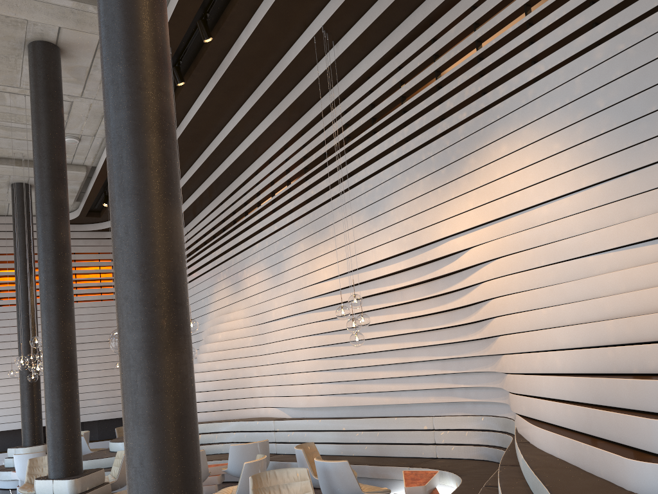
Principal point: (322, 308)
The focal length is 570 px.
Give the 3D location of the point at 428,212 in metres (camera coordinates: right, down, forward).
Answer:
(1.15, -1.03, 6.10)

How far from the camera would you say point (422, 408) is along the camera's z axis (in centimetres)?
740

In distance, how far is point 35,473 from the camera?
8358mm

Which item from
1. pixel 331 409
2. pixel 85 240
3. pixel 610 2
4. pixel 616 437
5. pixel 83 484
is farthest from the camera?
pixel 85 240

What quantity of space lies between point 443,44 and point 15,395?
12.9 m

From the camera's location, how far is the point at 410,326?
276 inches

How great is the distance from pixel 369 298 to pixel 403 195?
4.99 ft

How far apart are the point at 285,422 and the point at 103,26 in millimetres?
6722

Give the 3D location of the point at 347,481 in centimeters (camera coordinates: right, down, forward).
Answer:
(24, 167, 546)

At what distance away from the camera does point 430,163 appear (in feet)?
19.9

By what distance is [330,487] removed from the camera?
5534 millimetres

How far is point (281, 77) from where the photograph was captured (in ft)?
25.1

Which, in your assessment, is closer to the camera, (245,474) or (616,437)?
(616,437)

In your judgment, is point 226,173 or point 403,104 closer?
point 403,104

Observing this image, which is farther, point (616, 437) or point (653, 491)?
point (616, 437)

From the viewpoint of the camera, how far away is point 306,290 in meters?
8.48

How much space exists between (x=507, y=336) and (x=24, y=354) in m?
9.70

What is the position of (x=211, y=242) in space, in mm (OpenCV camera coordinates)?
(-2343, -1386, 11992)

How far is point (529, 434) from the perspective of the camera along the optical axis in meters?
4.52

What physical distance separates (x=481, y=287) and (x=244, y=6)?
4.29 meters

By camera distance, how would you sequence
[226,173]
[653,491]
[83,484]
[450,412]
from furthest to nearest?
[226,173] > [450,412] > [83,484] > [653,491]

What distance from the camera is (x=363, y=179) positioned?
23.6ft

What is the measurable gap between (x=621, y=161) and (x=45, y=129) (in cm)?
628
